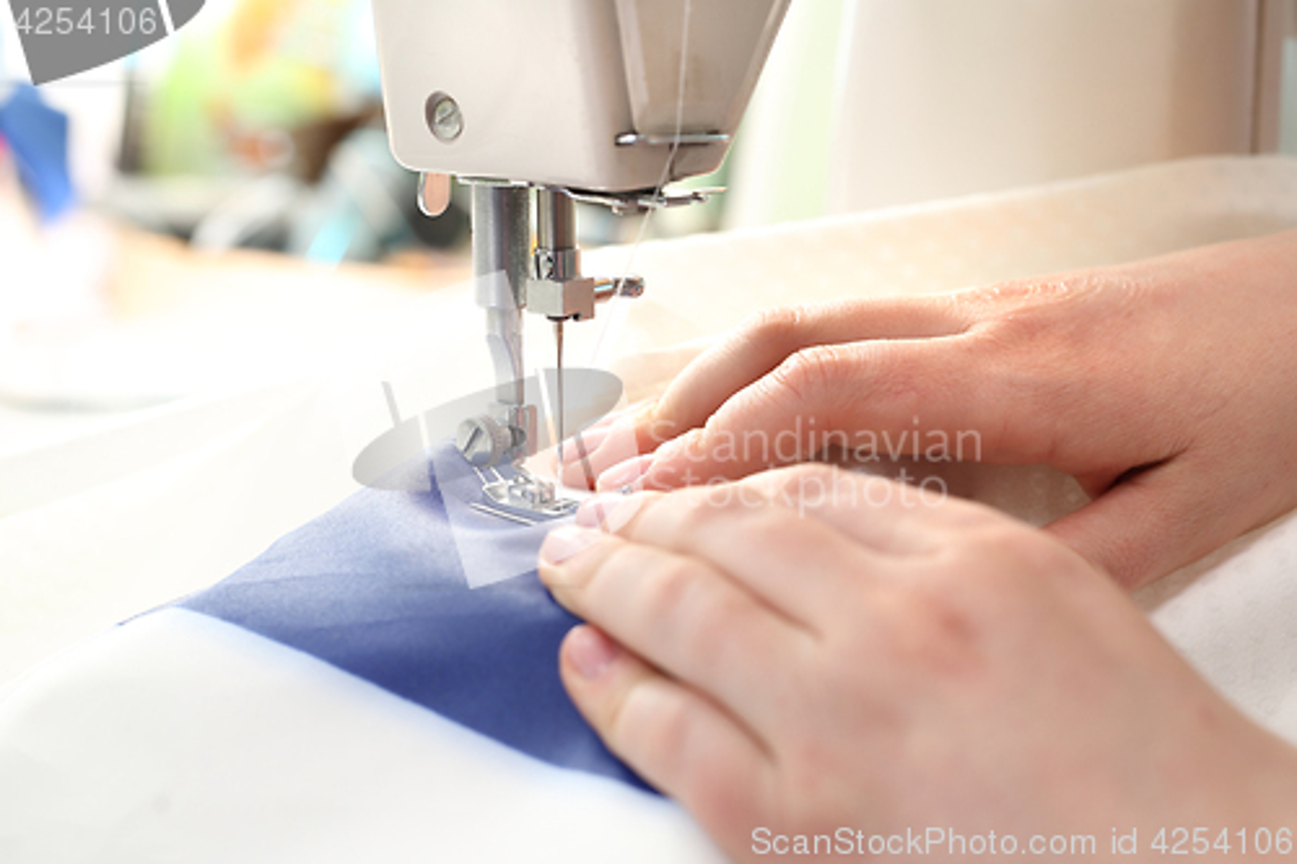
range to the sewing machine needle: 10.5 inches
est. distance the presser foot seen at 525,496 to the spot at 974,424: 3.1 inches
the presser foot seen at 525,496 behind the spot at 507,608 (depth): 1.6 inches
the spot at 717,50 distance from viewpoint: 9.9 inches
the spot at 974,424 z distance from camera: 9.5 inches
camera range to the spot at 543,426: 10.5 inches
